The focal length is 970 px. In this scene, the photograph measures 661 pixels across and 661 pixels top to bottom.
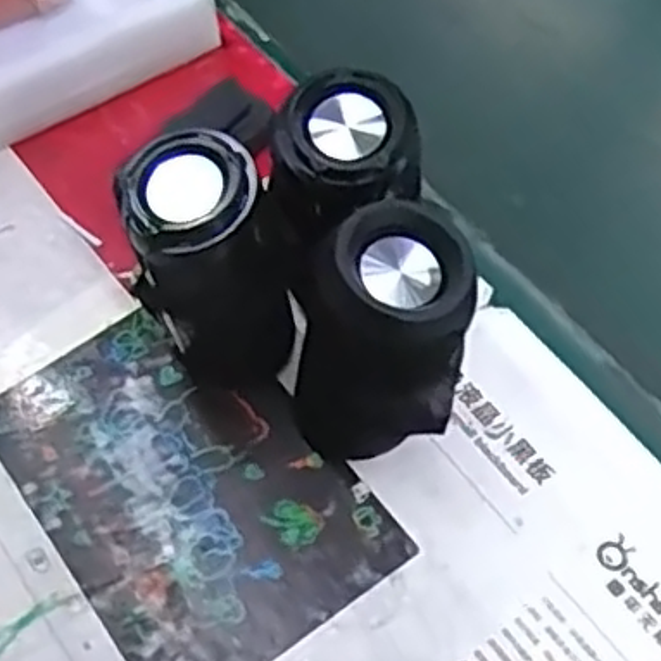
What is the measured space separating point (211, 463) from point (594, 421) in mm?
203

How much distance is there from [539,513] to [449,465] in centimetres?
5.0

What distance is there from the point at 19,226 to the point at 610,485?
1.187 feet

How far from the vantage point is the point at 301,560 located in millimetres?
479

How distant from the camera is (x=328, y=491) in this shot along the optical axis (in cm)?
49.5

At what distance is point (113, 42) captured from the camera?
1.980 ft

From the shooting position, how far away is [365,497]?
1.618 feet

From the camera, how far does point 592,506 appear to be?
19.51 inches

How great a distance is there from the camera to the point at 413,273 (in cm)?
39.6

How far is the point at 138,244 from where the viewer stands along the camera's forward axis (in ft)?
1.328

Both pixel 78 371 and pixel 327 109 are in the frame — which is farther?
pixel 78 371

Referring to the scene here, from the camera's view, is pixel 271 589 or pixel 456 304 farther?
pixel 271 589

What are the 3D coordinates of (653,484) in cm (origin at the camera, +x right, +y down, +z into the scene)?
(16.4, 7.9, 50.8)

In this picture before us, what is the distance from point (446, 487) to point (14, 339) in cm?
25.0

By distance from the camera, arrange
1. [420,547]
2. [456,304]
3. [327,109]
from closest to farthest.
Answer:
[456,304], [327,109], [420,547]

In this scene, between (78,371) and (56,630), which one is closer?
(56,630)

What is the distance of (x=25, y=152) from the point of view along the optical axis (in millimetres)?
605

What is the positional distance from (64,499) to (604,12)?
1.198 metres

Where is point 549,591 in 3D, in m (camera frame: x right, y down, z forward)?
(0.104, 0.125, 0.473)

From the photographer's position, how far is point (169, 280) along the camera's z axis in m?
0.424

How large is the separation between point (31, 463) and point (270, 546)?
0.132 metres

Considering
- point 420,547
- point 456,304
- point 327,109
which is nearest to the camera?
point 456,304

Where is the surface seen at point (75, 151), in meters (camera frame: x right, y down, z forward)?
(-0.165, -0.116, 0.619)
